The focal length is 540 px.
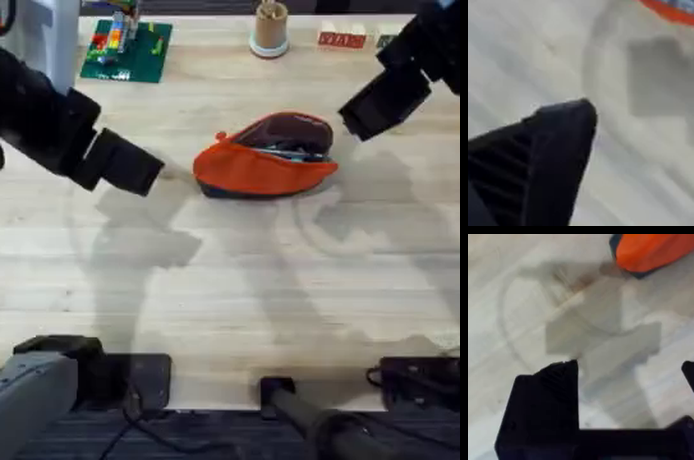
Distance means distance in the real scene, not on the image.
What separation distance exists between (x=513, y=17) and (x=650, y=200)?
18.1cm

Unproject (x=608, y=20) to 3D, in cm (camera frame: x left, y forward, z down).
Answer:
(-2.1, 41.7, -7.1)

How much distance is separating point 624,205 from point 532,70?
133 millimetres

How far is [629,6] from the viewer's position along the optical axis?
41.1cm

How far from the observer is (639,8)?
0.410 meters

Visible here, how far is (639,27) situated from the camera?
41.4 cm

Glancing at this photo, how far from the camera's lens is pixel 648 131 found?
17.24 inches

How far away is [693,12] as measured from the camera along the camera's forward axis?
33.6cm

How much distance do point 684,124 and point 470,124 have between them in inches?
6.62

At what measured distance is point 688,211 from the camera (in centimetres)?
45.2

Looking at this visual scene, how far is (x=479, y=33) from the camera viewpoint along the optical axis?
0.439 meters

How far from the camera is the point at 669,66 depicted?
0.419 m

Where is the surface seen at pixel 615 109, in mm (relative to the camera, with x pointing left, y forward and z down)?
(-28, 437, -3)

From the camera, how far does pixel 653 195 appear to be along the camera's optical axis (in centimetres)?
45.3

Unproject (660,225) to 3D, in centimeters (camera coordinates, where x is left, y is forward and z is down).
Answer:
(-6.6, 46.0, 9.4)
